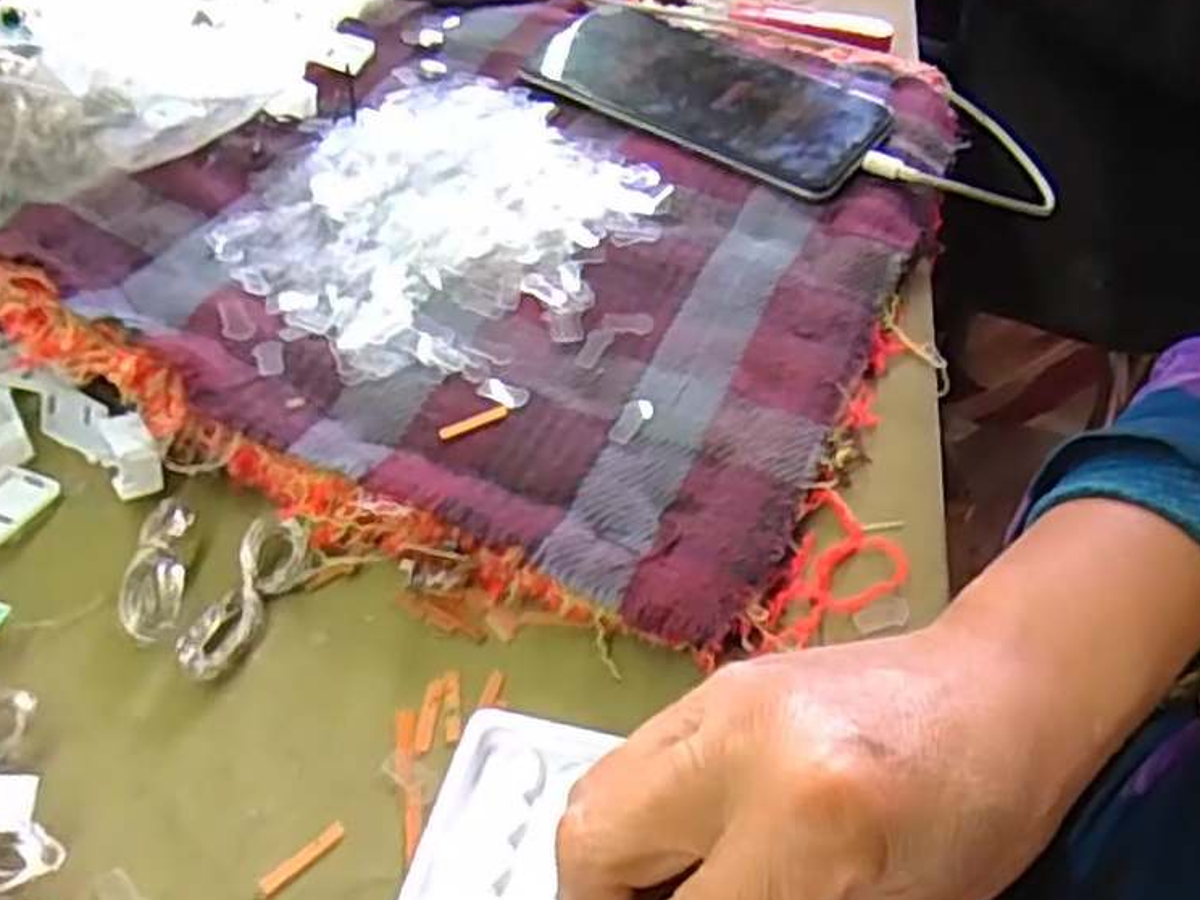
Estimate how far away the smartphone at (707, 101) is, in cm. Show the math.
Edge pixels: (558, 31), (864, 160)
Actual span across the line of sight ≈ 15.0 cm
Span in pixels = √((864 - 558)² + (160 - 31)²) = 332 px
Focal length ≈ 1090 px
Distance from the camera = focal length × actual span / span in pixels = 1090 × 15.0 / 332 = 49.2 cm
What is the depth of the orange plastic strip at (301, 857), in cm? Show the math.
Edge pixels: (255, 897), (345, 828)
Actual span across the line of sight ≈ 2.8 cm
Span in pixels = √((345 - 255)² + (897 - 828)²) = 113 px
Distance from the camera = focal length × actual span / span in pixels = 1090 × 2.8 / 113 = 27.0 cm
